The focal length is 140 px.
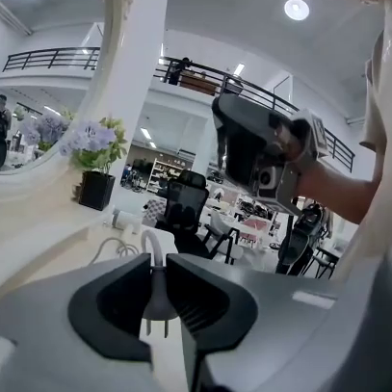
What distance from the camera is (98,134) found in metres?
0.291

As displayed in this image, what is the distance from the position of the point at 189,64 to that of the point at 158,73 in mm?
867

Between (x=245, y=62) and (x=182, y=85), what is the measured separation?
288.5 centimetres

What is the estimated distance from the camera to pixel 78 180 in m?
0.375

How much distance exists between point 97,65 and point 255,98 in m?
4.187

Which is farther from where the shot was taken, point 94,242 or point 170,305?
point 94,242

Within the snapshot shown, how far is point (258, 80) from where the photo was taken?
4.358 metres

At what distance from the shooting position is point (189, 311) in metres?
0.081

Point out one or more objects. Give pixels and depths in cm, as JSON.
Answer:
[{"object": "plug", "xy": [157, 298], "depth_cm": 9.3}]

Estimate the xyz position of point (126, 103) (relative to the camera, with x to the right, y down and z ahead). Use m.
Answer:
(-0.331, -0.473, 0.590)

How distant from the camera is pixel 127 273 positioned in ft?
0.234

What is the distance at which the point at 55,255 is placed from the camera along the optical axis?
0.818 ft

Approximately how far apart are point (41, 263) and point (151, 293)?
1.126ft

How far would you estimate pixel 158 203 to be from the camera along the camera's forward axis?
3145mm

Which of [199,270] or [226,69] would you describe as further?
[226,69]

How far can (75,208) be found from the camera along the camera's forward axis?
356 millimetres

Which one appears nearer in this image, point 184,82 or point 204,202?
point 204,202

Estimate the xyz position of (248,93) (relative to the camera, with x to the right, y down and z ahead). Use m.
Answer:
(1.519, -2.627, 3.325)
